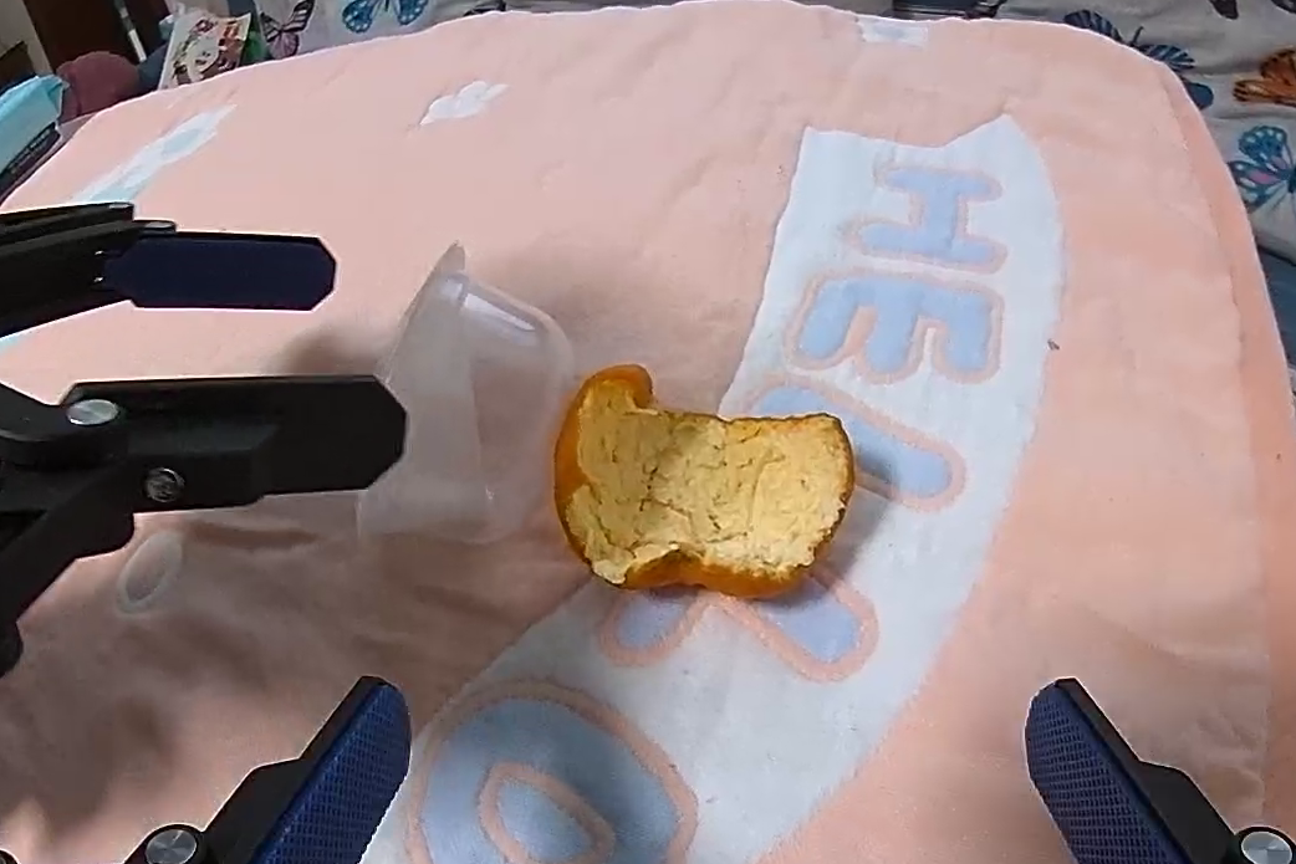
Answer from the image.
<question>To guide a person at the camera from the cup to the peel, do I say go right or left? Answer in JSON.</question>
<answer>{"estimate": "right"}</answer>
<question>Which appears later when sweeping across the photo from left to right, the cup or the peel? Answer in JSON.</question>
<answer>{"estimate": "the peel"}</answer>
